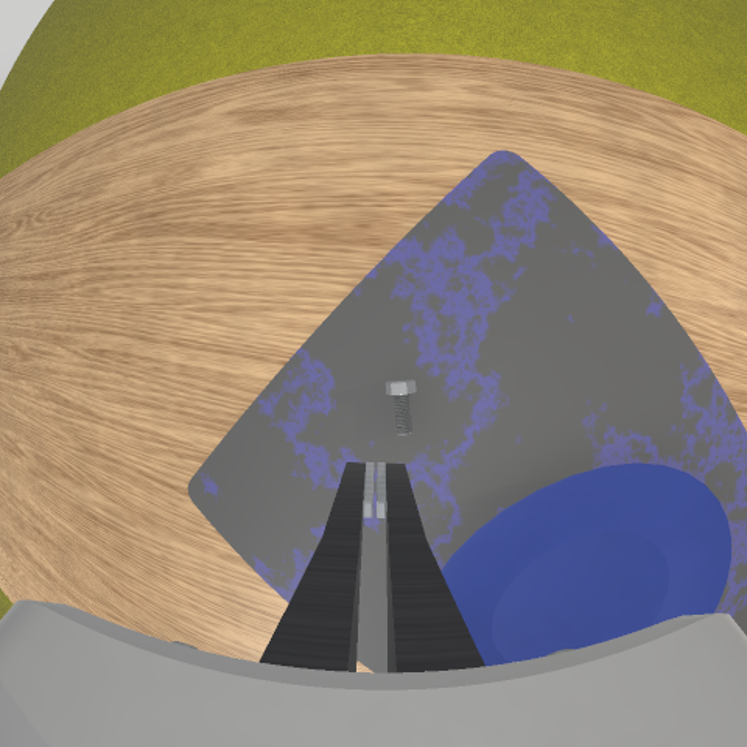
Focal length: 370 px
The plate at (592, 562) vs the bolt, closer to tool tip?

The bolt

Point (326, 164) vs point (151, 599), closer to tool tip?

Point (326, 164)

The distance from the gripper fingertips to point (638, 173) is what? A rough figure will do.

10 inches

